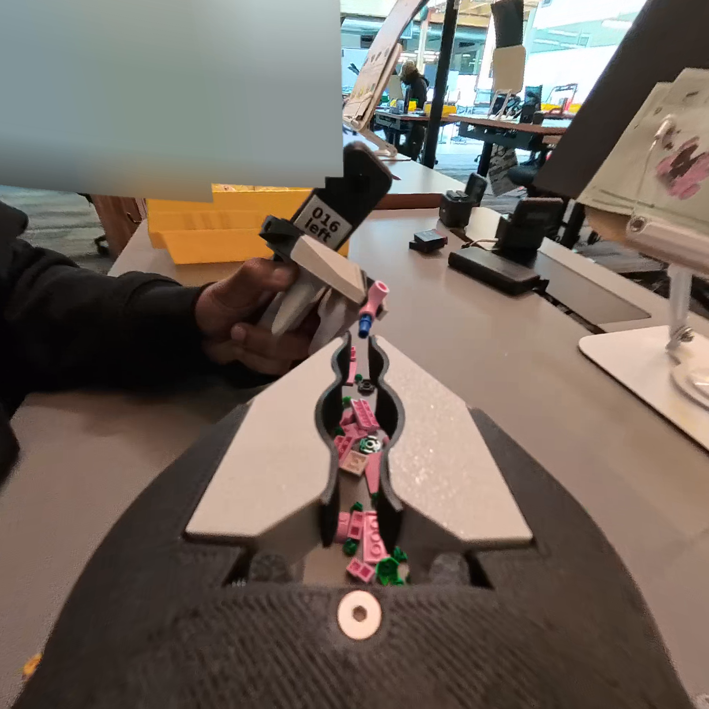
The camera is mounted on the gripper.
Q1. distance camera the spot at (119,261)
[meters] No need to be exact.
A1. It's 0.54 m away.

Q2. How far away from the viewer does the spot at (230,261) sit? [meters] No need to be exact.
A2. It's roughly 0.55 m from the lens.

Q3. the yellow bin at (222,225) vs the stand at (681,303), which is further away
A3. That's the yellow bin.

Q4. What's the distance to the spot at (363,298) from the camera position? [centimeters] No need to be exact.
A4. 16 cm, roughly.

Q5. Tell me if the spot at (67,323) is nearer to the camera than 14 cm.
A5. No

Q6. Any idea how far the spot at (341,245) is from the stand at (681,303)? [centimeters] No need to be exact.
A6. Around 34 cm, point to point.

